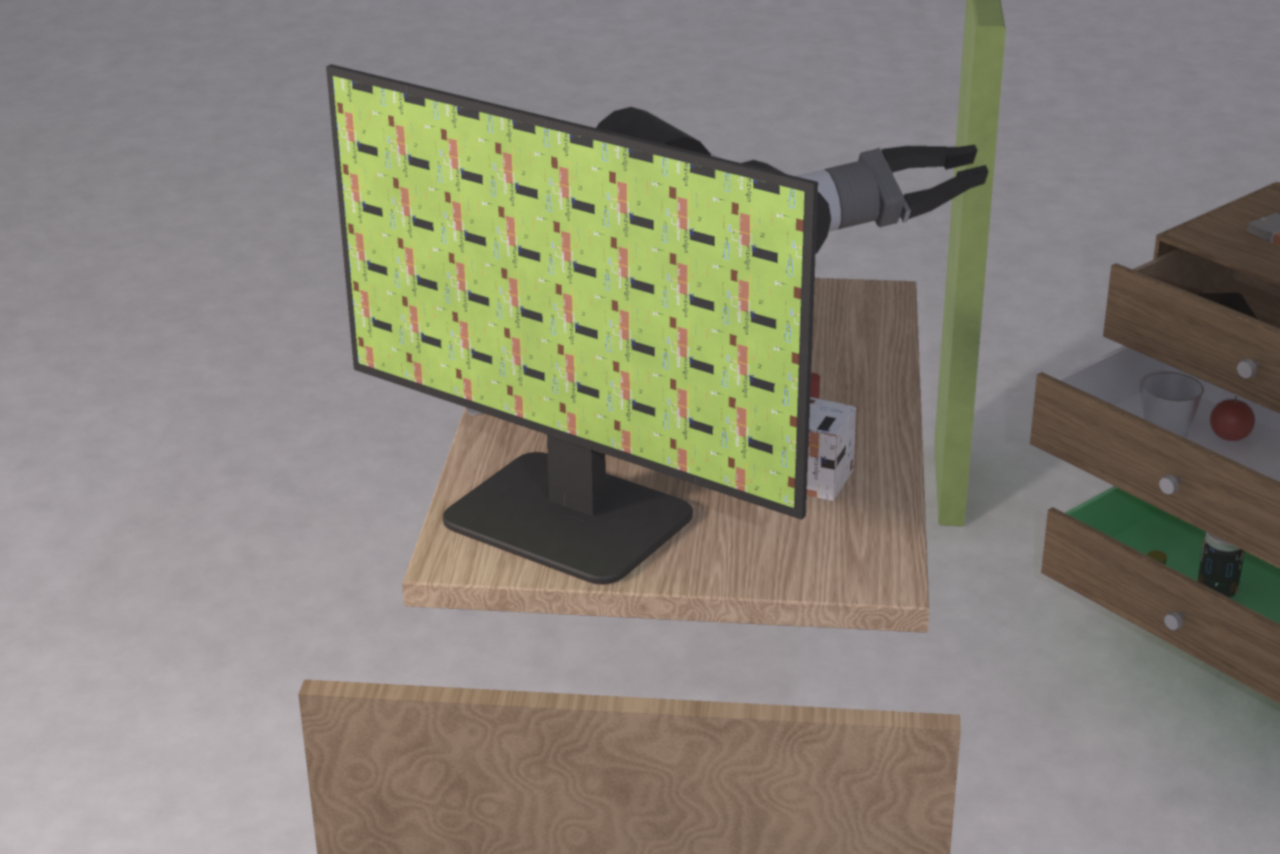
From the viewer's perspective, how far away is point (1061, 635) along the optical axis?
10.847 ft

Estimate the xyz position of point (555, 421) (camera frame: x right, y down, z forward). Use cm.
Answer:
(-8.5, -0.6, 202.8)

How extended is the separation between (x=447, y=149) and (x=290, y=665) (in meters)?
1.50

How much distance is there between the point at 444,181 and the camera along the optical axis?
1973mm

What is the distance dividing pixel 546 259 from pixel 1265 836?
1548 mm

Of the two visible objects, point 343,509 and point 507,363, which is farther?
point 343,509

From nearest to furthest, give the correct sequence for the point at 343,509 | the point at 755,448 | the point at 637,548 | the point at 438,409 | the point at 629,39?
1. the point at 755,448
2. the point at 637,548
3. the point at 343,509
4. the point at 438,409
5. the point at 629,39

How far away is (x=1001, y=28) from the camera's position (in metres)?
3.13

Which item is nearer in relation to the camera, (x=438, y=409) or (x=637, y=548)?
(x=637, y=548)

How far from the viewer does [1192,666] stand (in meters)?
3.23

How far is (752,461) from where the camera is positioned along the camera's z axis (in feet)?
6.25

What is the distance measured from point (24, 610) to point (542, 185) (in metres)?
1.84

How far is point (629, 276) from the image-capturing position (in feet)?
6.21

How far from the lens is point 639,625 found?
131.59 inches

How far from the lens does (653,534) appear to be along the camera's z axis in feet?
6.69

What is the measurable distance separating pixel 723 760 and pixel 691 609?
34.6 centimetres

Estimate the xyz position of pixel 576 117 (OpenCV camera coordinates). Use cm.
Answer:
(-16.7, -81.3, 532.0)

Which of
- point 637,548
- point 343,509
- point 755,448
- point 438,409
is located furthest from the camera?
point 438,409

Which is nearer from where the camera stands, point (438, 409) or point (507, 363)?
point (507, 363)

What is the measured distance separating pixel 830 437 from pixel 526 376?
0.32 m

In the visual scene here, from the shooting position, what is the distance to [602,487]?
2.07 meters

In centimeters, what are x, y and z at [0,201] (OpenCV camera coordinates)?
(-154.1, -54.3, 488.1)

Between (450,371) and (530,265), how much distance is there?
184 mm
